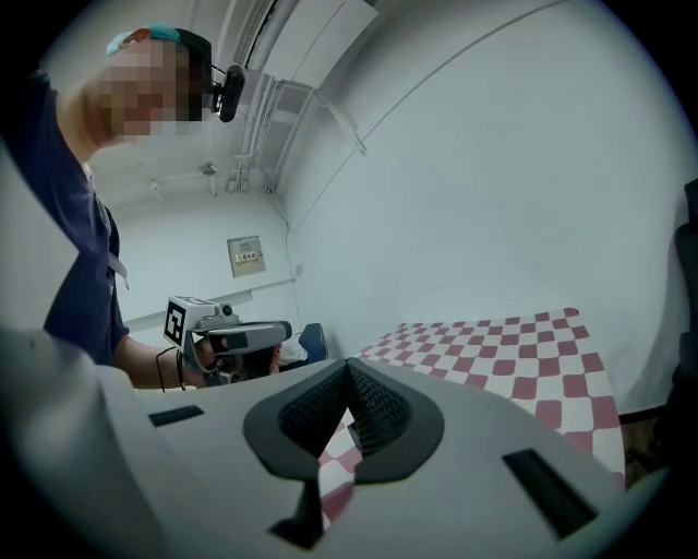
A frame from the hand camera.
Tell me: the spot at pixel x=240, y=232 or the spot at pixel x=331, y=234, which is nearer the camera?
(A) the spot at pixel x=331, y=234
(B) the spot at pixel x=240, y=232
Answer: (A)
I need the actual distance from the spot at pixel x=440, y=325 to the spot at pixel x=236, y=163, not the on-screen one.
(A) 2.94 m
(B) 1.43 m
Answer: (A)
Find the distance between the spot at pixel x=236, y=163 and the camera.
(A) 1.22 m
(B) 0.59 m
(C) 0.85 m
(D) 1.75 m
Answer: (D)
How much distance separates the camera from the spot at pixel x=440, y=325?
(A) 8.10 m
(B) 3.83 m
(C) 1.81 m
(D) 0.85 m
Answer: (D)
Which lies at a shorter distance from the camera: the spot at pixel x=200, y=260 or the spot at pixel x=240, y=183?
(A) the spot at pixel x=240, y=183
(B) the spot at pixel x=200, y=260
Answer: (B)
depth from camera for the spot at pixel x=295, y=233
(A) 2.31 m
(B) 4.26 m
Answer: (A)
